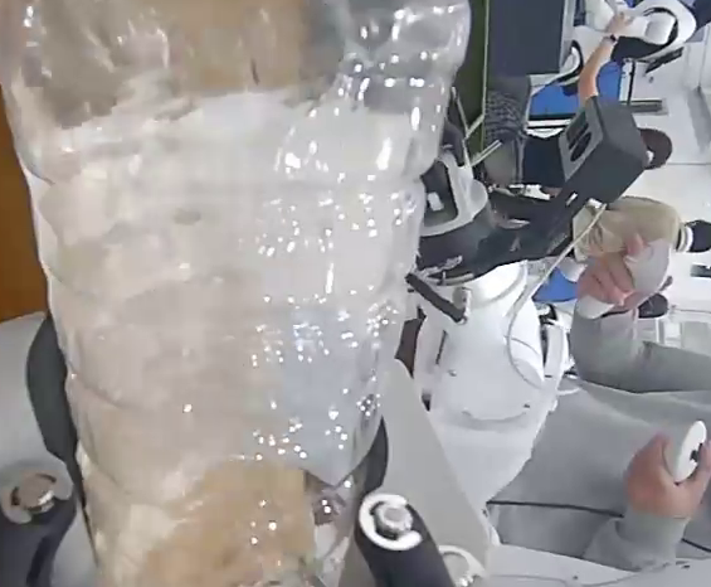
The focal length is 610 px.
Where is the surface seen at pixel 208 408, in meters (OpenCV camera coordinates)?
(-0.022, 0.018, 0.091)

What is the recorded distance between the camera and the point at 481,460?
53.9 centimetres

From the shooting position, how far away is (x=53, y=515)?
78mm

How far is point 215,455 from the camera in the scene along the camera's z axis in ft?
0.306

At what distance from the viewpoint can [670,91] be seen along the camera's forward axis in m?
7.235

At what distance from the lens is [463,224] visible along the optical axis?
436 millimetres

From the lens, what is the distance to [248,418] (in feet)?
0.304

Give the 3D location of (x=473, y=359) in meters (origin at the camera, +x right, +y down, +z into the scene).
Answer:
(0.088, 0.051, 0.483)

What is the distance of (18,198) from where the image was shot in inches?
11.89

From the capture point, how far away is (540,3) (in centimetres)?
126.6

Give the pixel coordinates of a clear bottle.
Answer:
[217, 207]
